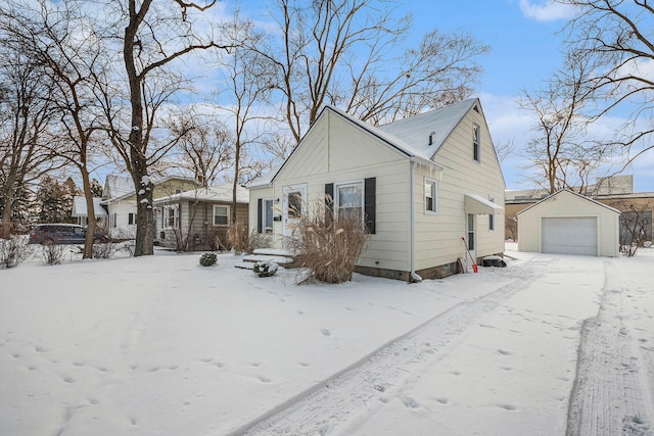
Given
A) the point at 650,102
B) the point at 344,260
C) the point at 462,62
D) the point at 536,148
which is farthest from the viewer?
the point at 536,148

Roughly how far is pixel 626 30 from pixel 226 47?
12.5 meters

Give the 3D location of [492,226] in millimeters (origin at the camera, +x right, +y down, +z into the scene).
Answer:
(6508, 322, 12156)

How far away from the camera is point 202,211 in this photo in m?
17.6

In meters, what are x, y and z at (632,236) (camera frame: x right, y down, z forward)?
(17.10, 1.03, 17.28)

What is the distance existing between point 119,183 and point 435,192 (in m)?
30.6

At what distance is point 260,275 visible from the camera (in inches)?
278

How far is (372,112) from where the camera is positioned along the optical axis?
1786 cm

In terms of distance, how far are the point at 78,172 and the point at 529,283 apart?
22.9 metres

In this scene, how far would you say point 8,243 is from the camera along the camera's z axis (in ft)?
28.2

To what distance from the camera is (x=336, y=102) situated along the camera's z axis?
17859 millimetres

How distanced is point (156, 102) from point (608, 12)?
585 inches

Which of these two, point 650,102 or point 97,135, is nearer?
point 650,102

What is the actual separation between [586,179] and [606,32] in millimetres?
20360

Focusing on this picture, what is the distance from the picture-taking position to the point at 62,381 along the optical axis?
254cm

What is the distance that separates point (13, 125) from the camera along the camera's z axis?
12688 mm

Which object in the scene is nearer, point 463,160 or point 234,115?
point 463,160

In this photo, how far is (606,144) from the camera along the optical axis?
8.89 metres

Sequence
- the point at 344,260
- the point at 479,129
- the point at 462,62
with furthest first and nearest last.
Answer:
the point at 462,62
the point at 479,129
the point at 344,260

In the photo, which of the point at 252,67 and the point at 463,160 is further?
the point at 252,67

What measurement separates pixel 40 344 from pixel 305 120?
16.0 m

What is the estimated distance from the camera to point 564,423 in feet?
7.24

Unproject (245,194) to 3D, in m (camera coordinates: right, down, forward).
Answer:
(-5.20, -1.50, 19.73)
